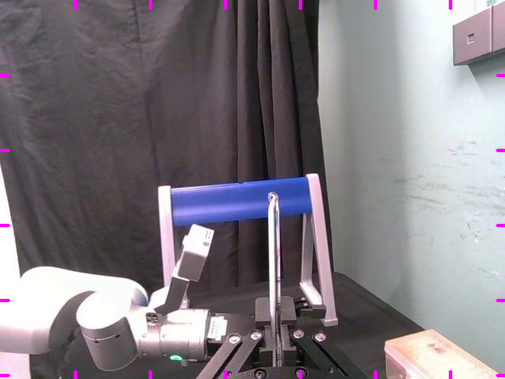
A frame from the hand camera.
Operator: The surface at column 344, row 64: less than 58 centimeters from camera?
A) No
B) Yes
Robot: A
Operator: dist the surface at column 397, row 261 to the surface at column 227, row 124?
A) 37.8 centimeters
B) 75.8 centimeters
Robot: B
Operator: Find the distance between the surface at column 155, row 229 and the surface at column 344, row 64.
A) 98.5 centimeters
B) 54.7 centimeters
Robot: A
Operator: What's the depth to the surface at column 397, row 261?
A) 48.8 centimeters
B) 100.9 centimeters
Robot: B
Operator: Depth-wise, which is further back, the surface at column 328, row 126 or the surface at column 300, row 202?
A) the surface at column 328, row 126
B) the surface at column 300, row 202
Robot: A
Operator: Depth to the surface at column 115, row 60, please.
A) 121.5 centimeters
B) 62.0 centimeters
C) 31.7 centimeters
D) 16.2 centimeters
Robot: A
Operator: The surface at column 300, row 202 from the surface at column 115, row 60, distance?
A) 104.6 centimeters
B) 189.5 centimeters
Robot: A
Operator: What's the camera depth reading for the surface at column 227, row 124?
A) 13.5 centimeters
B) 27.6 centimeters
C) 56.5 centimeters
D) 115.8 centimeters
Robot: D
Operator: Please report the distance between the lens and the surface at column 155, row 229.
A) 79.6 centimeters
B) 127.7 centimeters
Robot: B
